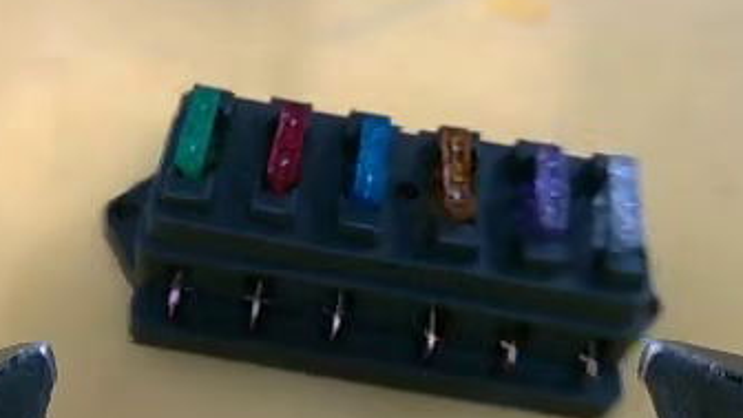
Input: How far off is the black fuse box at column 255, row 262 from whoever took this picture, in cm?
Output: The camera is 15.6 centimetres from the black fuse box at column 255, row 262.
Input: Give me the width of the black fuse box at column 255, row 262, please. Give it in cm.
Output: Best guess: 4.8 centimetres.
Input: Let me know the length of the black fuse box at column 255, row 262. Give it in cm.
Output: It's about 10.5 centimetres long.
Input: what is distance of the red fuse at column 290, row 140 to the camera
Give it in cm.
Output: About 16.1 centimetres.
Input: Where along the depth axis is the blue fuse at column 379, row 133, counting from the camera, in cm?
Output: The camera is 16.4 centimetres from the blue fuse at column 379, row 133.
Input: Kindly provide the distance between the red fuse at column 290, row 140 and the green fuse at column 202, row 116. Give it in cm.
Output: Somewhere around 1.8 centimetres.
